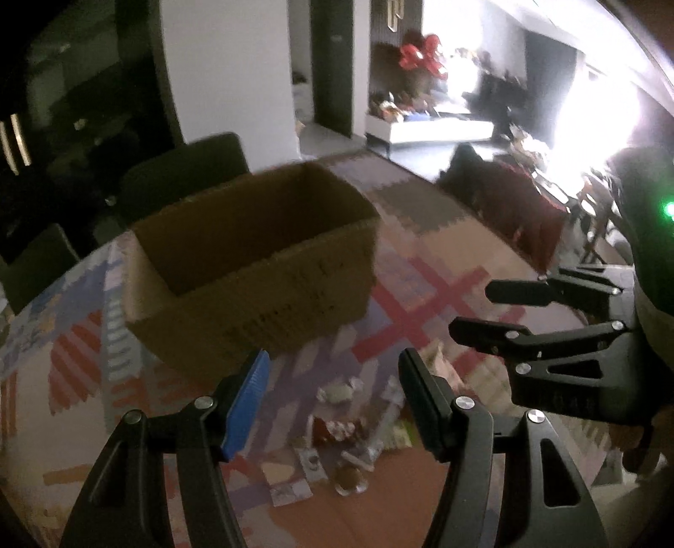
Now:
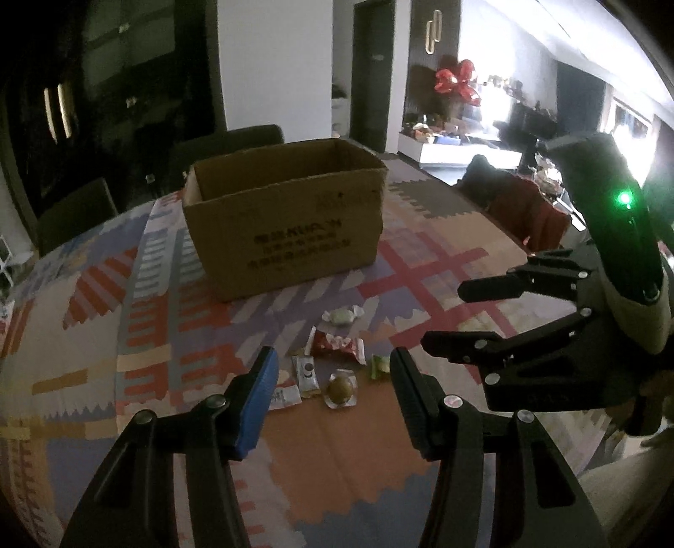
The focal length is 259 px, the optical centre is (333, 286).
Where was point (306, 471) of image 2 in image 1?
out of view
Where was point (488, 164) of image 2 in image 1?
[472, 153]
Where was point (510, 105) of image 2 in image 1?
[478, 75]
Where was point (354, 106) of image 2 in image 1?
[316, 90]
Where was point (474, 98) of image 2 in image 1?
[442, 72]
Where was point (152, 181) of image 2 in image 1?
[114, 204]
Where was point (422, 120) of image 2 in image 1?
[389, 98]
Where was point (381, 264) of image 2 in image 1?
[374, 312]
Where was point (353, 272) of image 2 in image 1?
[344, 328]
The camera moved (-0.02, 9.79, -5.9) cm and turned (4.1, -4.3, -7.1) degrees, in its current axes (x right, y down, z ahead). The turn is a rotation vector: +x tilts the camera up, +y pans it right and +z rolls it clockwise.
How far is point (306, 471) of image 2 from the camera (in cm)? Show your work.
Match in image 1: out of view, so can't triangulate
Depth by eye ≈ 19.5 cm
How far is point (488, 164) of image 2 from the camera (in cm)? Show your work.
Match in image 1: (472, 153)
Lens distortion: too large to triangulate
Depth by eye ≈ 60.6 cm
